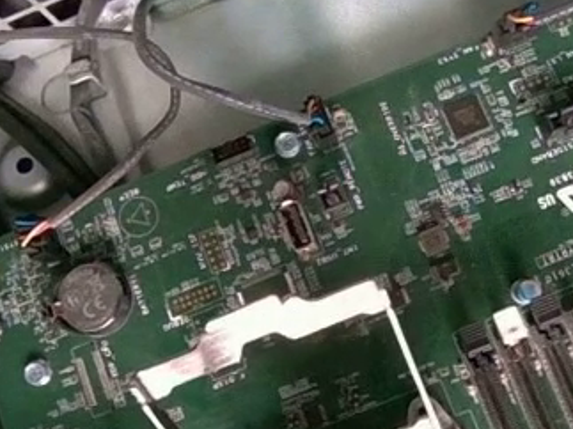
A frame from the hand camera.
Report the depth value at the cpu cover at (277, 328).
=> 20.2 cm
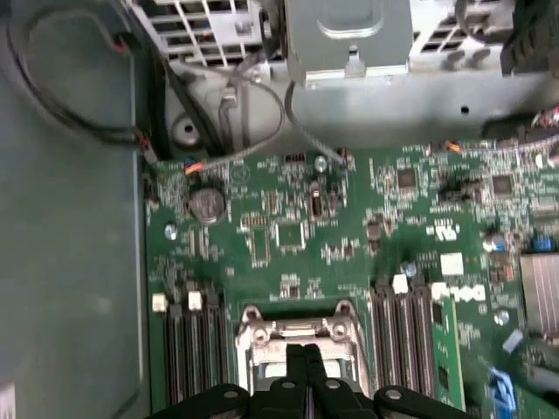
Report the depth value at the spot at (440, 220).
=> 20.9 cm
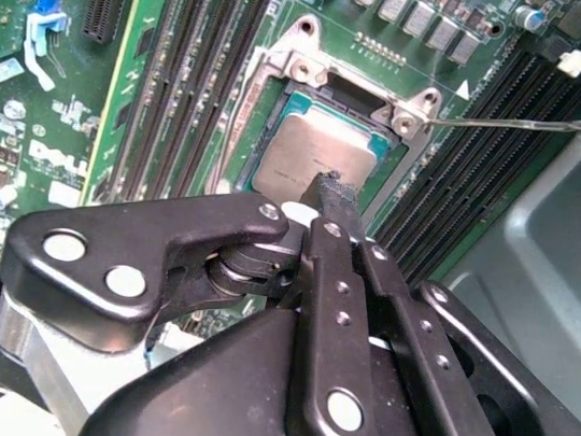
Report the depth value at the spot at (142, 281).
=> 7.0 cm
